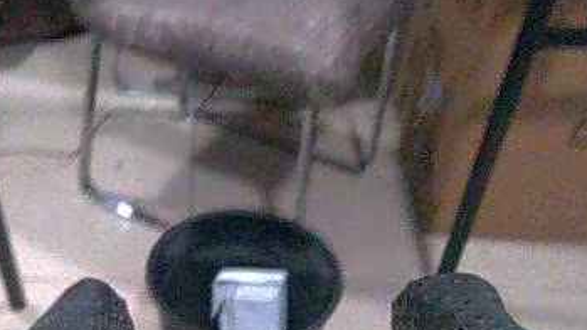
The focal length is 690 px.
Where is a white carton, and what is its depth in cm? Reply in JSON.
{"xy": [249, 305], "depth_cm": 99.5}
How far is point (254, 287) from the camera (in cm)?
98.2
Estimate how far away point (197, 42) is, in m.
1.005
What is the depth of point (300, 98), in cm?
96.4
